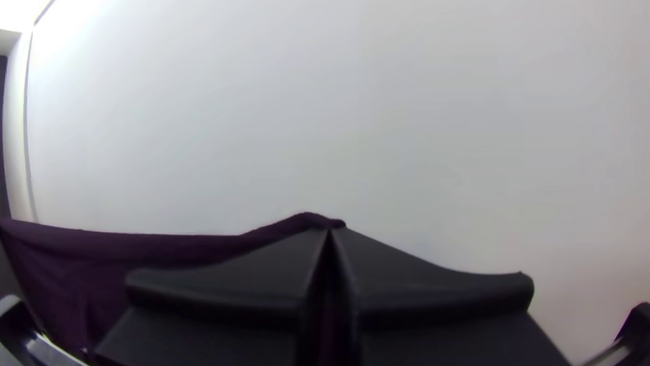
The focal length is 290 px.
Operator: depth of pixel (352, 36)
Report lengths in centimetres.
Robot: 36.6
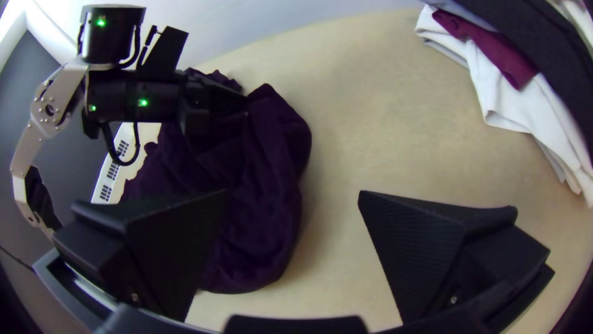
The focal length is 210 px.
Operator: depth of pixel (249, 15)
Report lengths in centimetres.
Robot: 47.0
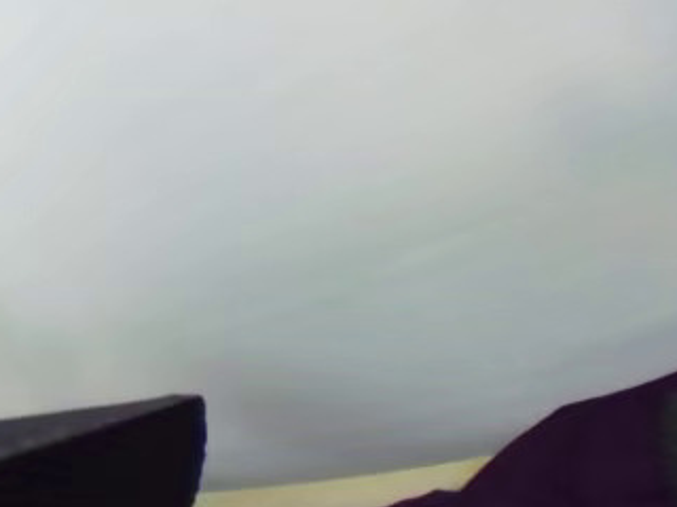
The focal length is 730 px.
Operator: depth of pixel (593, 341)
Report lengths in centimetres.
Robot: 47.7
